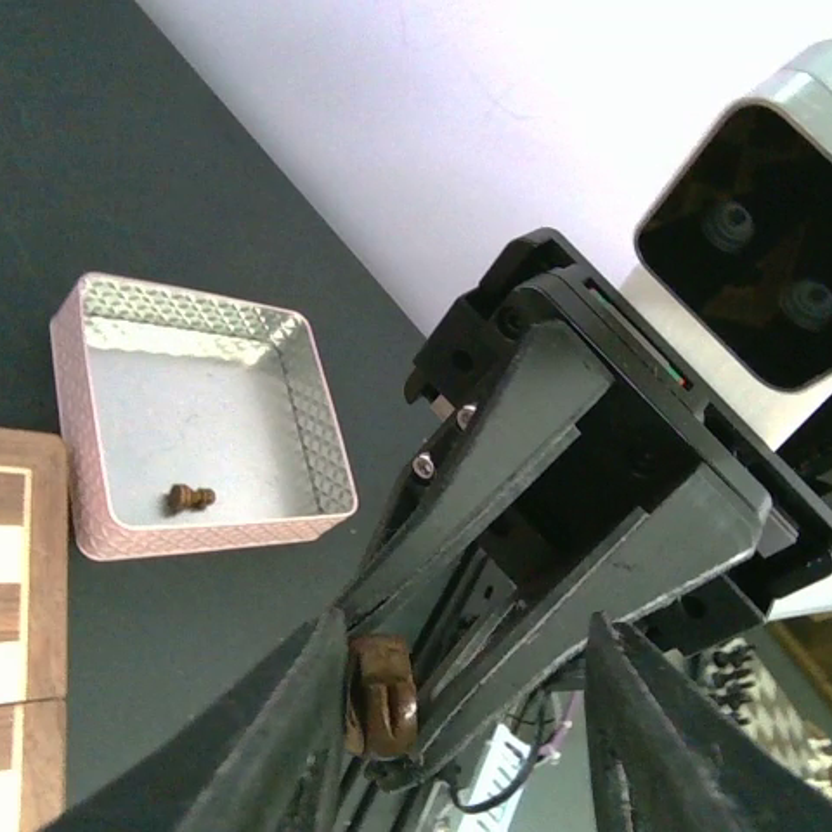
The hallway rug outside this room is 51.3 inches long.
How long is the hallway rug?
The hallway rug is 51.3 inches long.

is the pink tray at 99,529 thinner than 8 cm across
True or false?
False.

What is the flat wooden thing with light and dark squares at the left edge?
It looks like part of a chessboard.

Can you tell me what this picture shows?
A robot gripper holds a small brown piece over a dark surface, near a pink-sided box with another small brown piece inside and the edge of a wooden checkered board.

